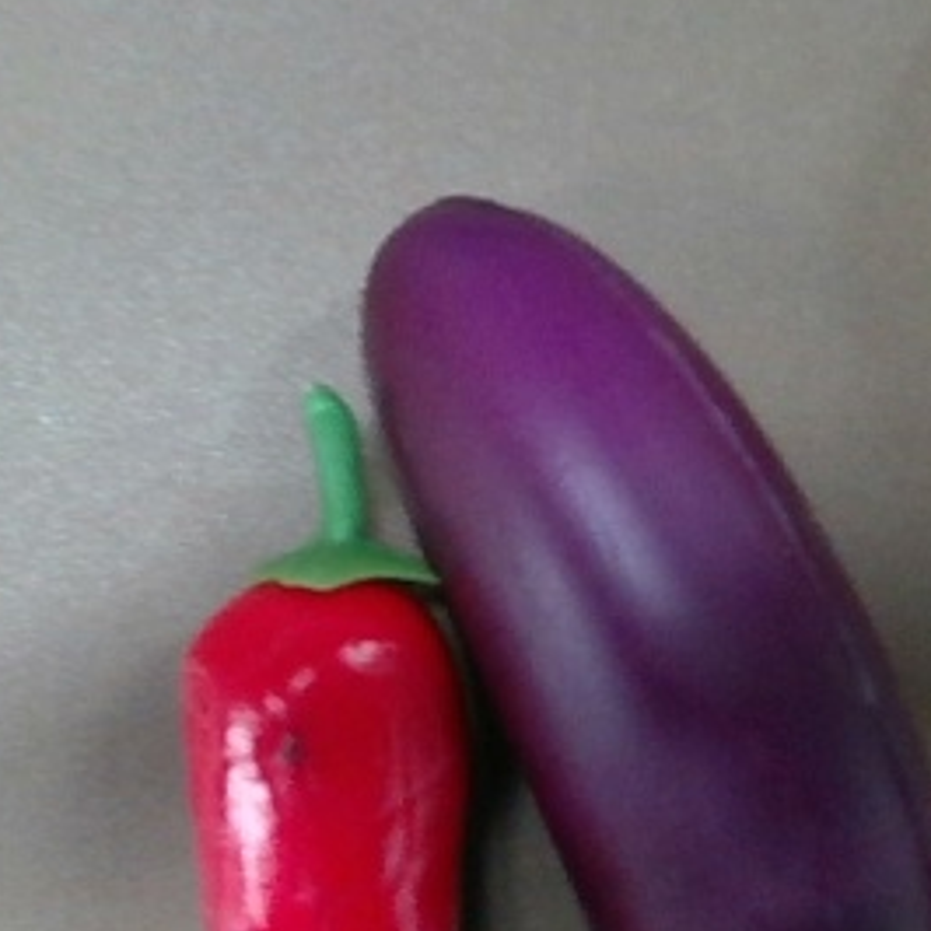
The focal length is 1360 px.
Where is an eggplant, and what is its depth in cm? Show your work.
Position in the image: (656, 610)
Edges: (560, 857), (908, 720)
Size in the image = √((908 - 560)² + (857 - 720)²) = 374 px
Physical size ≈ 3.6 cm
Distance = focal length · physical size / size in the image = 1360 · 3.6 / 374 = 13.1 cm
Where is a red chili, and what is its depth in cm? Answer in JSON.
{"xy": [320, 680], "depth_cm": 13.7}
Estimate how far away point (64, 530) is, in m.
0.162
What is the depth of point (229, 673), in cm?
13.9
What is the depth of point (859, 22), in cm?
16.3
